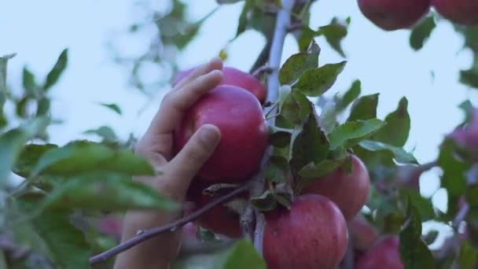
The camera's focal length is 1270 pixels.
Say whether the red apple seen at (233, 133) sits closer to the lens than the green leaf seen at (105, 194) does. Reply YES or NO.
NO
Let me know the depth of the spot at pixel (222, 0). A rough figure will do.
133 cm
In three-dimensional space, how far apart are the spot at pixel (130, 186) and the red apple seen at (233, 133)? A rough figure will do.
32 cm
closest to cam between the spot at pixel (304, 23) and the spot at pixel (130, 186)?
the spot at pixel (130, 186)
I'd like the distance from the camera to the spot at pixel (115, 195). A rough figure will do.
68 cm
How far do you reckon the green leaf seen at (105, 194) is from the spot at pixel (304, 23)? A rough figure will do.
65 cm
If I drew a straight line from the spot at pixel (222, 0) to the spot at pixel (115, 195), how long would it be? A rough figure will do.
67 cm
